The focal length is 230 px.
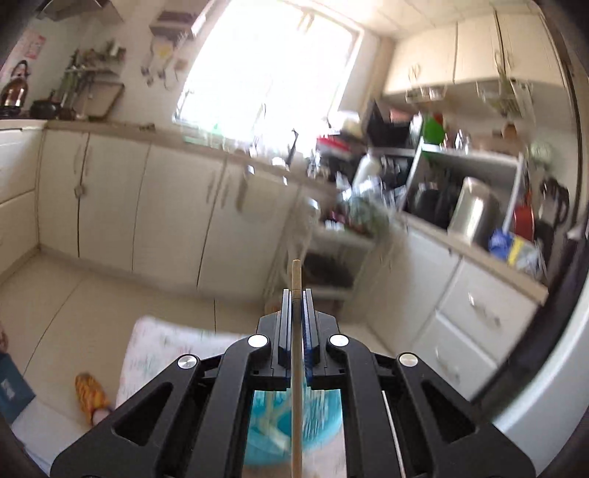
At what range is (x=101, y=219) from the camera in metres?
0.814

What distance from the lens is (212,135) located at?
136.0 cm

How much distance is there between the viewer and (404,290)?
2.764ft

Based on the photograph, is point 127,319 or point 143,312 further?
point 143,312

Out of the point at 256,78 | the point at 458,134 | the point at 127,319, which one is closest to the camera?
the point at 127,319

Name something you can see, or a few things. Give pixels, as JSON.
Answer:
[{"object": "teal basket", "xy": [268, 433]}, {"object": "chopstick", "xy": [296, 353]}]

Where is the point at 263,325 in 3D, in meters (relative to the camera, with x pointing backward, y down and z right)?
(-0.085, 0.035, -0.012)

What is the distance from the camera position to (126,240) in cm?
89.9

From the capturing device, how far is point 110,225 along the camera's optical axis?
84.4 cm

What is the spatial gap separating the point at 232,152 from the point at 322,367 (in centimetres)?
100.0

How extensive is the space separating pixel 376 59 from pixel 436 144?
0.980 m

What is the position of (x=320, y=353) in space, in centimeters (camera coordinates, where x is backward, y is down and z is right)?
(-7.0, 3.9, 0.9)

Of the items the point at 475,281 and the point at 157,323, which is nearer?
the point at 157,323

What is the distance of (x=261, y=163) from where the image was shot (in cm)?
97.9

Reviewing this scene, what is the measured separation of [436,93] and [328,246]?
1.201m

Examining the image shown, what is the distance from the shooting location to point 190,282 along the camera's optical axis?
1.090 meters

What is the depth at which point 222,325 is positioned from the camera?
1.042 meters

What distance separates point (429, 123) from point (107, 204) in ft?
5.962
